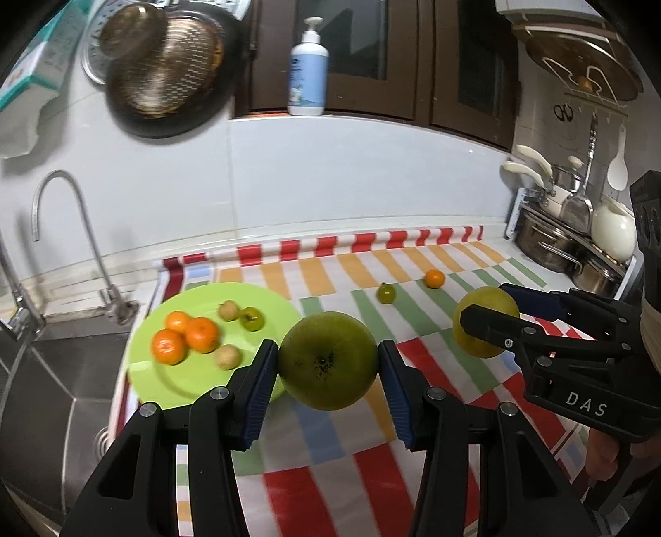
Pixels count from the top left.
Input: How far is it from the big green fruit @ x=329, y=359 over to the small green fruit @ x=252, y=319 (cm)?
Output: I'd say 20.2 cm.
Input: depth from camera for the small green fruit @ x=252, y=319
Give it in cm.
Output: 28.7 cm, roughly.
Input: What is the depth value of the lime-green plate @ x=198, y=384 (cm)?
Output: Roughly 22.6 cm.
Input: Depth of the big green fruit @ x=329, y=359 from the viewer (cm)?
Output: The depth is 10.6 cm.
